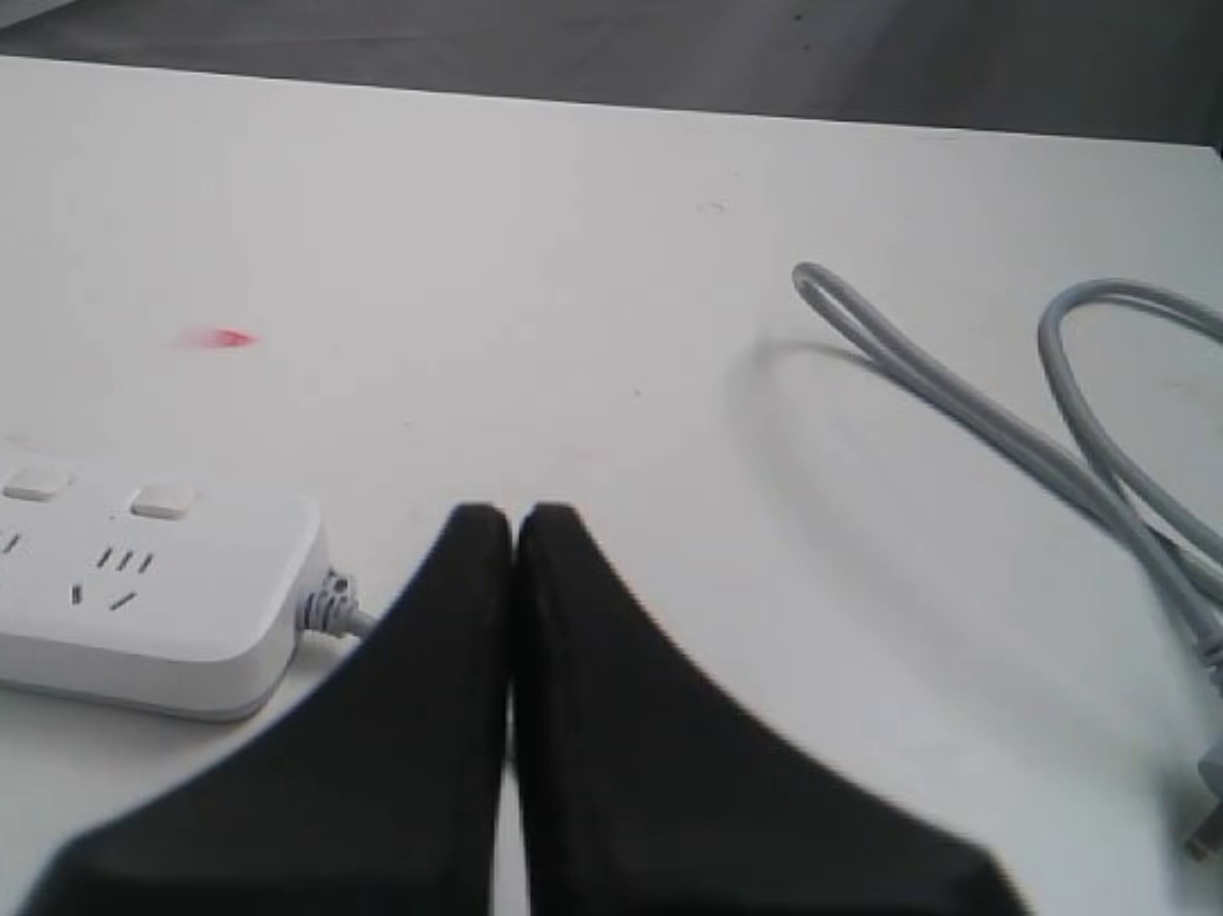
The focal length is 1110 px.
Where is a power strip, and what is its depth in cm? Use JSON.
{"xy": [7, 567], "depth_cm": 32.1}
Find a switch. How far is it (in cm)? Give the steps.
Pixel: (32, 483)
Edge pixels: (8, 480), (67, 486)
Size in pixels = sqrt((67 - 8)^2 + (486 - 480)^2) = 59 px
Actual size: about 1.9 cm
Distance from the camera = focal length * actual size / size in pixels = 1110 * 1.9 / 59 = 35.7 cm
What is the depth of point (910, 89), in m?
1.21
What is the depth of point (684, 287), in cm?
51.4
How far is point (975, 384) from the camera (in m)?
0.45
